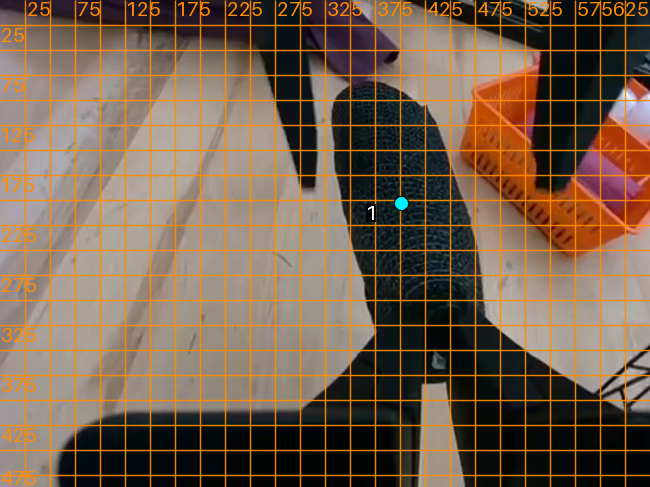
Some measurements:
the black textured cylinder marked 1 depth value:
11 cm
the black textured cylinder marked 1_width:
3 cm
